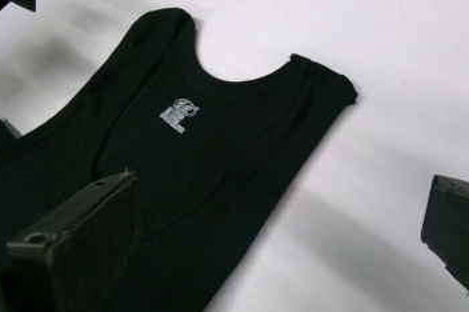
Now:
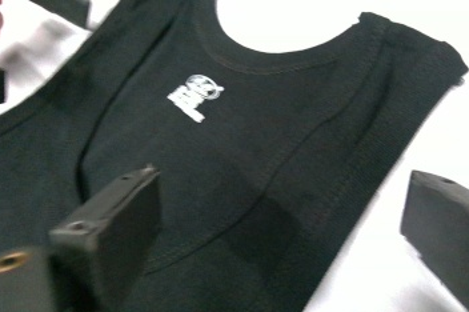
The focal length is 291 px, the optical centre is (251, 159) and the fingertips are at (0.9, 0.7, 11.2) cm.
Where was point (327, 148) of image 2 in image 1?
[263, 148]
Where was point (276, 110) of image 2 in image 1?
[234, 123]
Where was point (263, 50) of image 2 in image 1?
[227, 79]
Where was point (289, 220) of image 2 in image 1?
[239, 196]
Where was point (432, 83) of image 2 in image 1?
[333, 104]
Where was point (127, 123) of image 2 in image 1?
[129, 135]
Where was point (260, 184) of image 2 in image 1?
[221, 174]
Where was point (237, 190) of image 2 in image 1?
[207, 179]
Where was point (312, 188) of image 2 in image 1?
[253, 174]
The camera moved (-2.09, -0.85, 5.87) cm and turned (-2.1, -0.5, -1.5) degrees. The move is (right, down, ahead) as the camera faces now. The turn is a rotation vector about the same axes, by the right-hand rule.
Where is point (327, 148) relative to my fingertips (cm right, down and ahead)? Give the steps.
Match in image 1: (263, 148)
Lens distortion: small
Without the rotation = (263, 148) rotated by (2.1, 0.5, 1.5) degrees = (266, 138)
Shift in x = 266 - 327 = -61 px
Pixels from centre = 266 - 251 = 15 px
Depth = (focal length * move right - pixels from centre * move ahead) / shift = (291 * (-2.09) - 15 * 5.87) / (-61) = (-608.19 - 88.05) / (-61) = -696.24 / (-61) = 11.4 cm
Right of the camera = (x - centre x) * depth / focal length = (327 - 251) * 11.4 / 291 = 3.0 cm
Down from the camera = (y - centre y) * depth / focal length = (148 - 159) * 11.4 / 291 = -0.4 cm
Offset = (right, down, depth) - fingertips = (3.0, -0.4, 11.4) - (0.9, 0.7, 11.2) = (2.1, -1.1, 0.2) cm
Is that point where the fingertips would close? maybe
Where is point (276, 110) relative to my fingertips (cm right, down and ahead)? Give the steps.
Match in image 1: (234, 123)
Lens distortion: small
Without the rotation = (234, 123) rotated by (2.1, 0.5, 1.5) degrees = (238, 112)
Shift in x = 238 - 276 = -38 px
Pixels from centre = 238 - 251 = -13 px
Depth = (focal length * move right - pixels from centre * move ahead) / shift = (291 * (-2.09) - (-13) * 5.87) / (-38) = (-608.19 - (-76.31)) / (-38) = -531.88 / (-38) = 14.0 cm
Right of the camera = (x - centre x) * depth / focal length = (276 - 251) * 14.0 / 291 = 1.2 cm
Down from the camera = (y - centre y) * depth / focal length = (110 - 159) * 14.0 / 291 = -2.4 cm
Offset = (right, down, depth) - fingertips = (1.2, -2.4, 14.0) - (0.9, 0.7, 11.2) = (0.3, -3.1, 2.8) cm
Is that point where the fingertips would close? no
